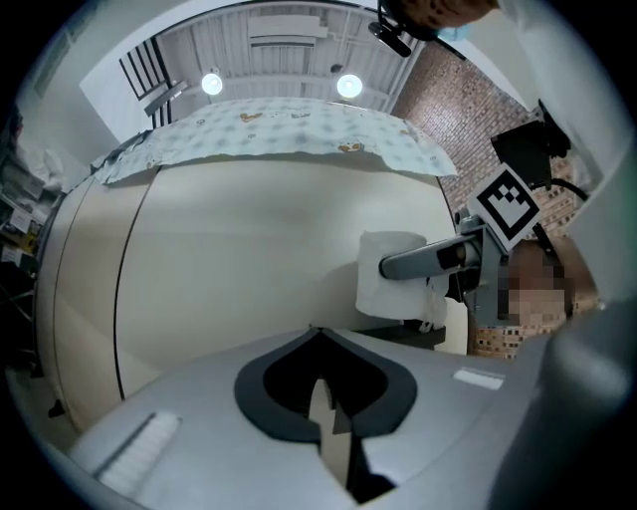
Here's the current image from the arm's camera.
point (240, 192) range from camera (metres): 0.288
the roll located at (392, 284) / point (378, 213) distance (metres): 0.205
sensor-to-roll located at (392, 284) distance (metres): 0.150
camera-to-point (307, 289) distance (metres): 0.246
point (195, 199) or point (400, 155) in front: point (195, 199)
camera depth of point (378, 213) (metres): 0.307
